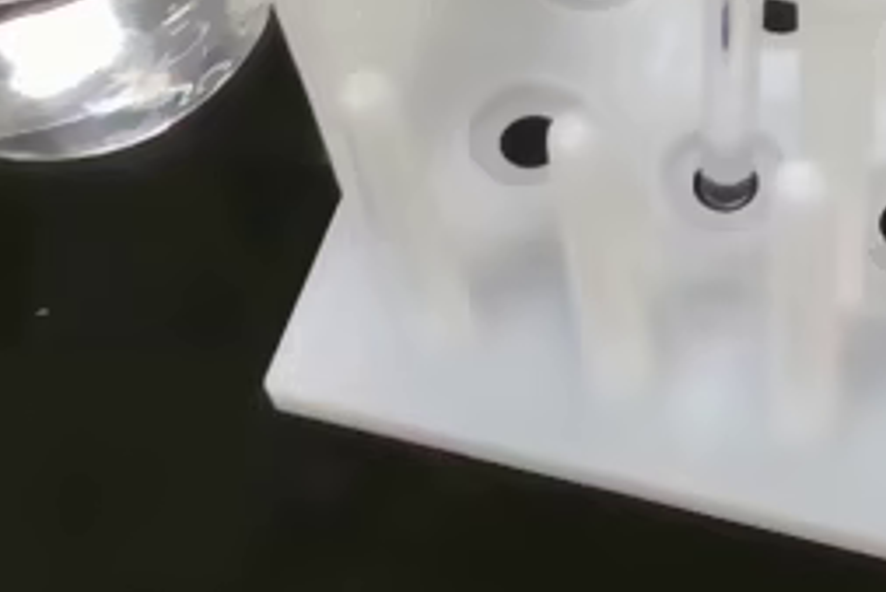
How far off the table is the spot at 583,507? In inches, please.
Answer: 0.0
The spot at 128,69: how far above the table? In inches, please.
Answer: 0.7
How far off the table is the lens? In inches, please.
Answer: 11.1
